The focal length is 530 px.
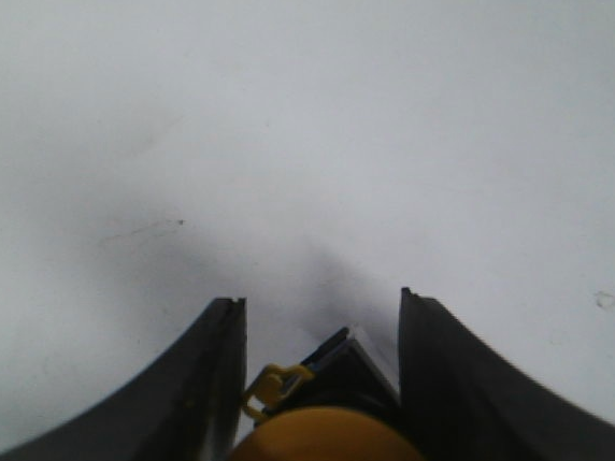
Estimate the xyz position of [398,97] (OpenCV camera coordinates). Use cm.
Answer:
(3.1, -4.5, 17.7)

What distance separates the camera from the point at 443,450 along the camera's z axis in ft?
0.32

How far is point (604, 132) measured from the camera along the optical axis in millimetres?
191

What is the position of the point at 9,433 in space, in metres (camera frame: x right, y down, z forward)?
(-0.085, 0.058, 0.156)

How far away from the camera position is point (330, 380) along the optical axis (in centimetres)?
13.7

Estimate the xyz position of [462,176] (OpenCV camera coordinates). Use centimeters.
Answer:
(5.4, -1.9, 18.1)

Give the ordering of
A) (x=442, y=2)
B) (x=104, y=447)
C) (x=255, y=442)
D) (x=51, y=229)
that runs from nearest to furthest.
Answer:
(x=104, y=447), (x=255, y=442), (x=51, y=229), (x=442, y=2)

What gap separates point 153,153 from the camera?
0.534 ft

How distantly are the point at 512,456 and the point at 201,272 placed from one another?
4.46 inches

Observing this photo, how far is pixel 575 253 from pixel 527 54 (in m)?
0.07

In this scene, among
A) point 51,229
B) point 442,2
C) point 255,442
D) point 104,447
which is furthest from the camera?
point 442,2

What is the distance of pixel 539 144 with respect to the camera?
18.6cm

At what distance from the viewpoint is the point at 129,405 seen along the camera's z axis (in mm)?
78

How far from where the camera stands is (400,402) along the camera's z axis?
130 millimetres

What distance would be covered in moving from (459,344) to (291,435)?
0.115 feet

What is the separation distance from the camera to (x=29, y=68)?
0.16 meters

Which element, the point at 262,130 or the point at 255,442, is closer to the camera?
the point at 255,442

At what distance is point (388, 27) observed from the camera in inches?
6.95

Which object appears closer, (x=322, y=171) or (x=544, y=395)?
(x=544, y=395)

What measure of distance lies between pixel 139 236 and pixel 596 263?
0.519ft

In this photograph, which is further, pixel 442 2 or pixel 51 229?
pixel 442 2

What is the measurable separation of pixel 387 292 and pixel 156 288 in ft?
0.24

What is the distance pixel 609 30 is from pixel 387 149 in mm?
98
